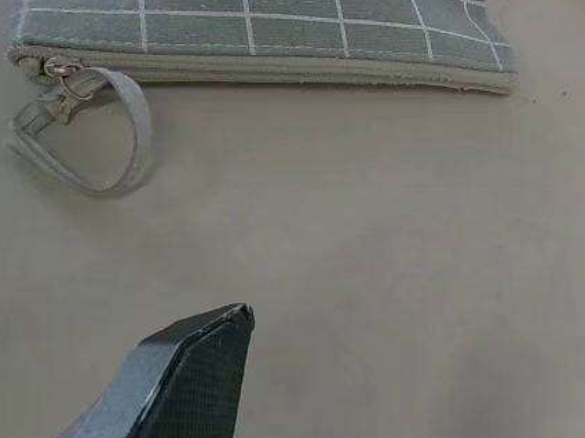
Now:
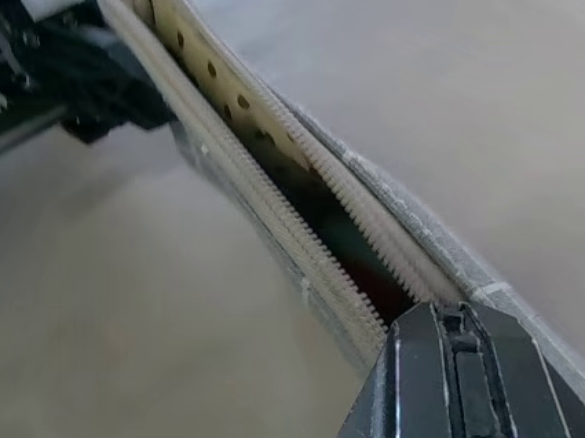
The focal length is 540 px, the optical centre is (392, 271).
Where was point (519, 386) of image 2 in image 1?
on the gripper
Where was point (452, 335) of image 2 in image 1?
on the gripper
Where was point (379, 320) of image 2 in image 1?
on the gripper
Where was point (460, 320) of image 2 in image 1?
on the gripper
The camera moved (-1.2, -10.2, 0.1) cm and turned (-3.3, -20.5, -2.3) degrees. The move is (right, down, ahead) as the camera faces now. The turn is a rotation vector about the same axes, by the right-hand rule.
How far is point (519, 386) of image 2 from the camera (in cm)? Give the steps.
In image 1: it moves with the camera, so can't triangulate
Estimated depth ~ 6.7 cm
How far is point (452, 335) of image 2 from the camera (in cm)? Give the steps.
In image 1: it moves with the camera, so can't triangulate
Estimated depth ~ 7.8 cm
